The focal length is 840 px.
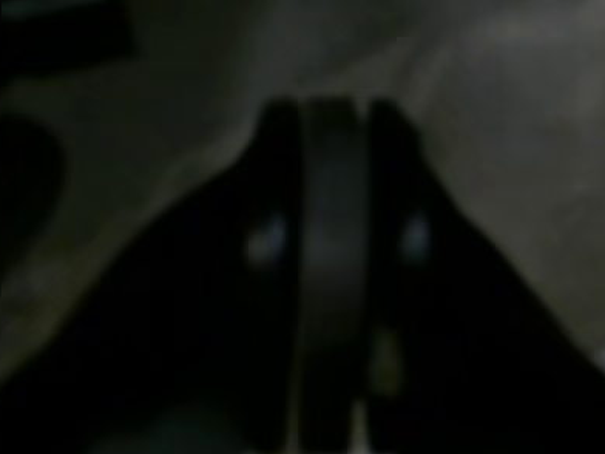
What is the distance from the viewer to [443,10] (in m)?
0.825

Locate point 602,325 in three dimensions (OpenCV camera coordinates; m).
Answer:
(0.431, 0.140, 1.203)

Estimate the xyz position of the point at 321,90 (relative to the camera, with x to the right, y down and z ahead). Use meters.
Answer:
(0.020, -0.143, 0.873)

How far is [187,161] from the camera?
3.013 ft

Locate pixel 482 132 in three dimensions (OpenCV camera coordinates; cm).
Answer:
(20.1, -10.7, 93.6)

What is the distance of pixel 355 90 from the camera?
2.878 ft

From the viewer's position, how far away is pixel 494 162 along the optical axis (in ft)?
3.173

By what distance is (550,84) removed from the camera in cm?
90.0

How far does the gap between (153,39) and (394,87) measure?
0.253 meters

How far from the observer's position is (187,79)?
84.6 cm

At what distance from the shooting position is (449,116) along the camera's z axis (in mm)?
914

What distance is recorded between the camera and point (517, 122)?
931 mm

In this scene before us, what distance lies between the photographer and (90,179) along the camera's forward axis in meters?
0.921
